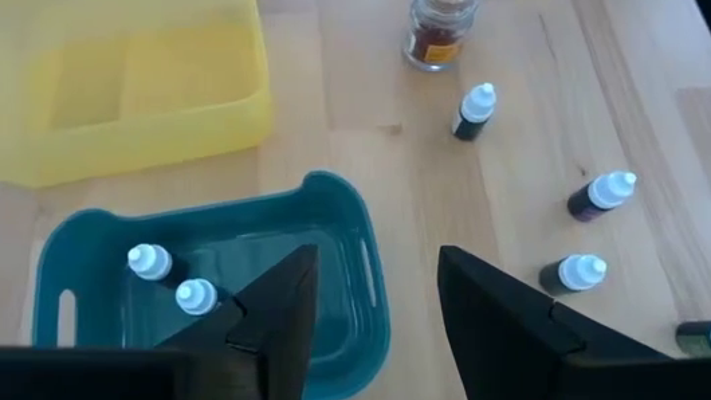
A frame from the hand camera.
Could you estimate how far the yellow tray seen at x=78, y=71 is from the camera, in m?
0.295 meters

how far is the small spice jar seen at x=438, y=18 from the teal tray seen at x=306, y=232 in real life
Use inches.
6.0 inches

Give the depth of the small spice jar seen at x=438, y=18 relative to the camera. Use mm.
261 millimeters

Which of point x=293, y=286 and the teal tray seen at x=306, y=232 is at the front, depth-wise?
Point x=293, y=286

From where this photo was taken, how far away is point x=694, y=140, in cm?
29.2 centimeters

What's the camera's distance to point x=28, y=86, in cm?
29.1 centimeters

